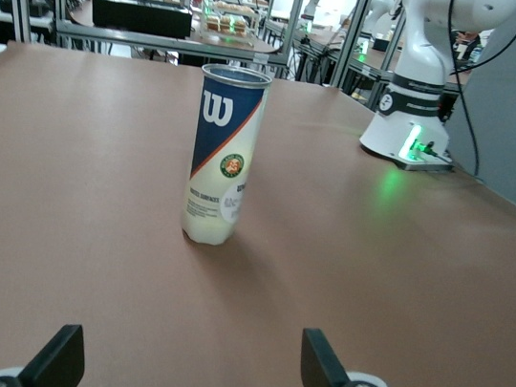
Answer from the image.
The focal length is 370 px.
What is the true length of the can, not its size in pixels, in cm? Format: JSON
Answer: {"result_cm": 21.4}
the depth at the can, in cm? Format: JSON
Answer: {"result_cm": 41.8}
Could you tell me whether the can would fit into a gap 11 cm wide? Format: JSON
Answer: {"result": true}
